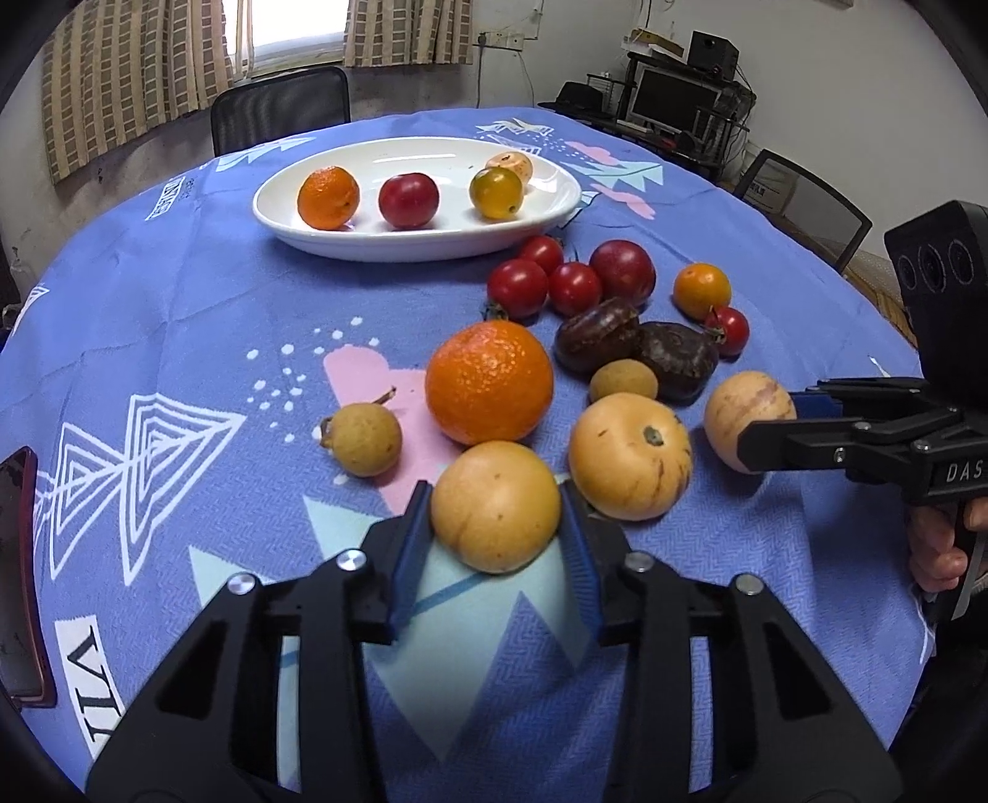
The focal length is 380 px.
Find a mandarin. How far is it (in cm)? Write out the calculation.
Pixel: (488, 380)
Opposite edges: (425, 389), (553, 374)
Apparent size = √((553 − 425)² + (389 − 374)²) = 129 px
Actual size ≈ 4.3 cm
Depth = focal length × actual size / apparent size = 380 × 4.3 / 129 = 12.7 cm
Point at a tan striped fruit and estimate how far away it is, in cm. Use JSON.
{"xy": [749, 397], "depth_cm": 11.5}
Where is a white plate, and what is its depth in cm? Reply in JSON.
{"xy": [457, 232], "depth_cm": 17.7}
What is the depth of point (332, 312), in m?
0.181
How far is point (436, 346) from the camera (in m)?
0.173
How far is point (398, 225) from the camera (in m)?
0.219
